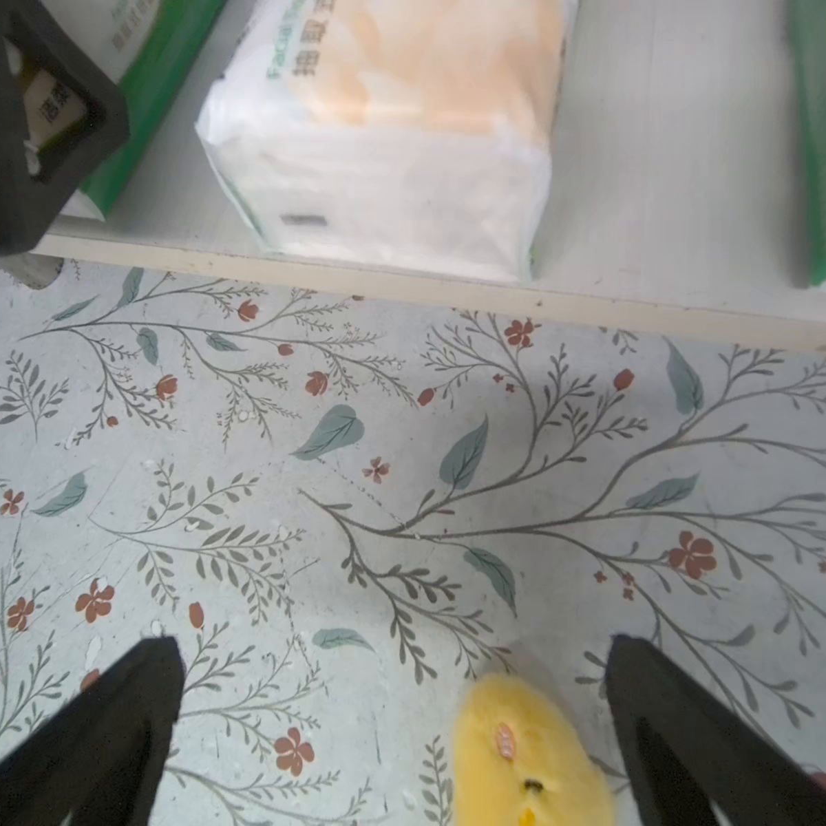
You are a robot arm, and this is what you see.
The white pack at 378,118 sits one hundred four millimetres from the camera.
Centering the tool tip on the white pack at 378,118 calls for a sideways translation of four millimetres to the left.
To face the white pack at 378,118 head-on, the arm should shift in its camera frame up.
